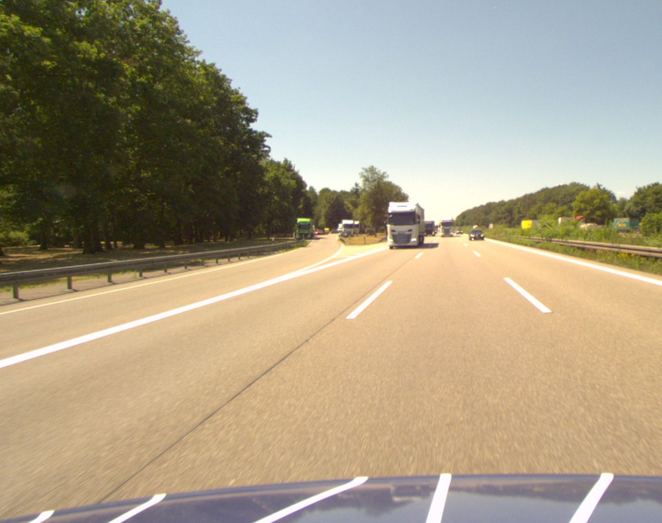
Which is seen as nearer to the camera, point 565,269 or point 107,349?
point 107,349

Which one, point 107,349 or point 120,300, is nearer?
point 107,349

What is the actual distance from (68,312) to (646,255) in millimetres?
16802

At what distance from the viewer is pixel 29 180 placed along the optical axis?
34881 mm

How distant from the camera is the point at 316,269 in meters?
22.0

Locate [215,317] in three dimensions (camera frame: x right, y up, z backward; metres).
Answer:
(-2.14, -1.12, -10.69)

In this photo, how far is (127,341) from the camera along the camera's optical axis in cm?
885

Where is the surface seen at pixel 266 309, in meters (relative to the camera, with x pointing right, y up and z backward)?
(-1.22, -1.04, -11.35)

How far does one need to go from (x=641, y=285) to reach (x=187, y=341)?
34.3 ft

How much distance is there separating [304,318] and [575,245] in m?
19.4

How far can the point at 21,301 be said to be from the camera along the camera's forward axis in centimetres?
1631

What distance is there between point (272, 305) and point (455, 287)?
4.79 m

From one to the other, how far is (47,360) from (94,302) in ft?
22.5

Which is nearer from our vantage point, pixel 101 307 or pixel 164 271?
pixel 101 307

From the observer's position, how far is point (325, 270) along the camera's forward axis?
21.2 m

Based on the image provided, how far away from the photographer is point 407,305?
10.4 meters

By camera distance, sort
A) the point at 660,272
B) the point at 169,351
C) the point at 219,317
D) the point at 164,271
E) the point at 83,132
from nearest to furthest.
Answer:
the point at 169,351 < the point at 219,317 < the point at 660,272 < the point at 164,271 < the point at 83,132

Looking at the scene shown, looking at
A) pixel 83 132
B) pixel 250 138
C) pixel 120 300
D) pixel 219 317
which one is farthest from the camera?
pixel 250 138

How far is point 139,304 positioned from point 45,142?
2031 centimetres

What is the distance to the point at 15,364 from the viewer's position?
7876 mm

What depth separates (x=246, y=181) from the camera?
60433mm

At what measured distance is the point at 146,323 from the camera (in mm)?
10633

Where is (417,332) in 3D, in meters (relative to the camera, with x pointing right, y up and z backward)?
(1.47, -1.14, -7.64)
